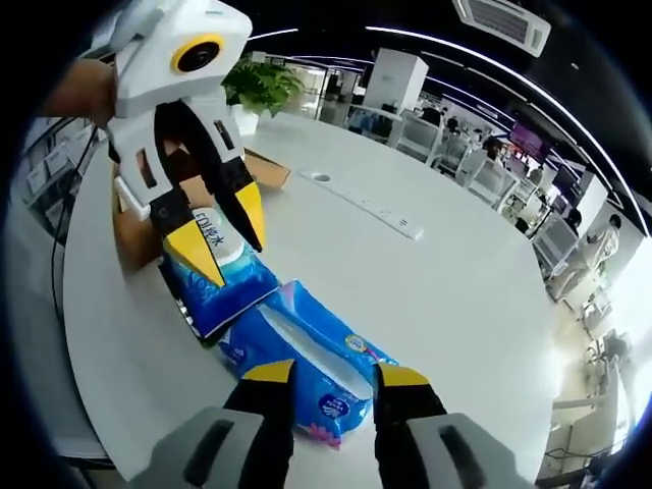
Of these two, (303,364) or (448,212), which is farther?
(448,212)

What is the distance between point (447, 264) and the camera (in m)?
0.359

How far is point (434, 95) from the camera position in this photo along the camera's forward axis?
14.812 ft

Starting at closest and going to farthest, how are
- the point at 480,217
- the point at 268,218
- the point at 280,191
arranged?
the point at 268,218 → the point at 280,191 → the point at 480,217

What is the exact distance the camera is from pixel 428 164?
204.0 cm

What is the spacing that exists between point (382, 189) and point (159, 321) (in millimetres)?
515

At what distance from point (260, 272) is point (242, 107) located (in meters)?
0.669

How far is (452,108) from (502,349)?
7.177 m

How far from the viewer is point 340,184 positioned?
46.6 centimetres

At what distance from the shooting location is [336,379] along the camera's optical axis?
5.35 inches

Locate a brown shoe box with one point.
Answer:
[138, 229]

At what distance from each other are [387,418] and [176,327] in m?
0.227

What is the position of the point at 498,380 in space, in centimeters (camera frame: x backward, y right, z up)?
(-21.0, 23.7, -17.0)

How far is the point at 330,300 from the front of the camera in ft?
0.839

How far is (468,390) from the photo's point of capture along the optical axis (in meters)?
0.198

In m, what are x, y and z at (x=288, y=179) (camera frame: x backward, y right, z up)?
(-0.439, -0.102, 0.183)

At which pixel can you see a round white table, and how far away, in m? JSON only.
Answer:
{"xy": [438, 296], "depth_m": 0.298}

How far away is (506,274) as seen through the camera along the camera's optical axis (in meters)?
0.398

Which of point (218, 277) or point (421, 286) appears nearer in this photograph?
point (218, 277)
